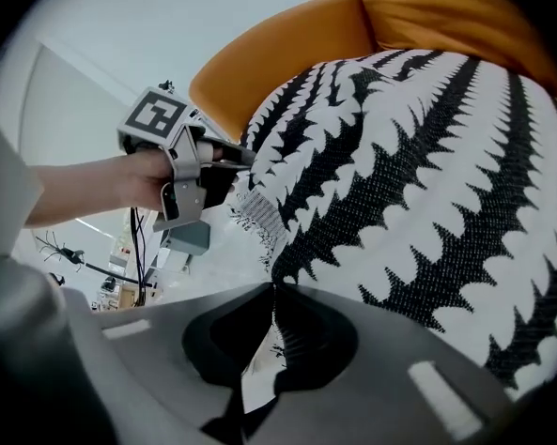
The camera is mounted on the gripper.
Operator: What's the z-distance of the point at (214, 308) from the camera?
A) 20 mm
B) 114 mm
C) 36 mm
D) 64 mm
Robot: D
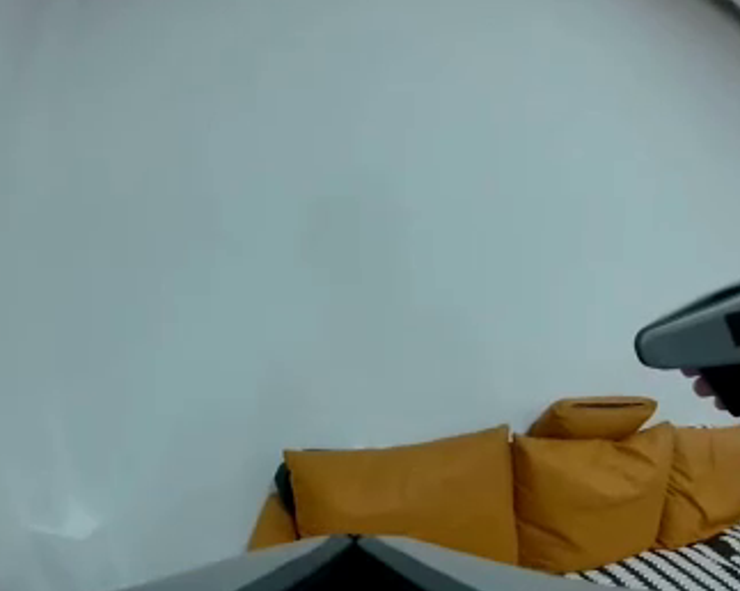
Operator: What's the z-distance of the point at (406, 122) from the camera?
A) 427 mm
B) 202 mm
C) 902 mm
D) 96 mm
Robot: C
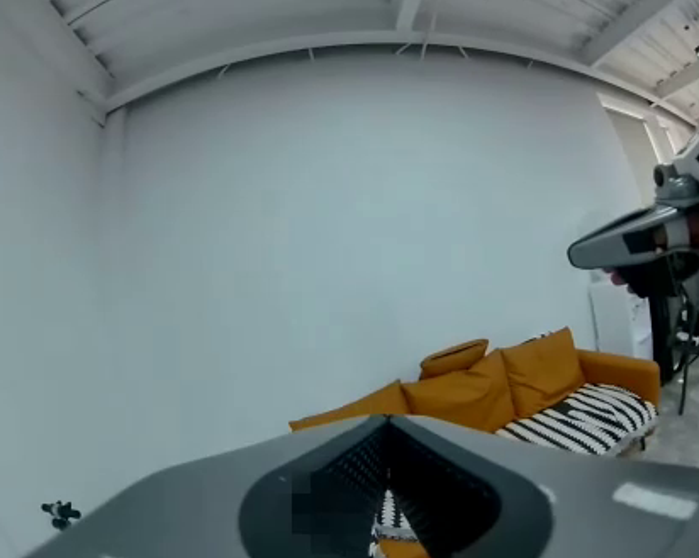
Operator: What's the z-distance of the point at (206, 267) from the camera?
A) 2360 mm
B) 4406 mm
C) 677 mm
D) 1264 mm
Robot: D
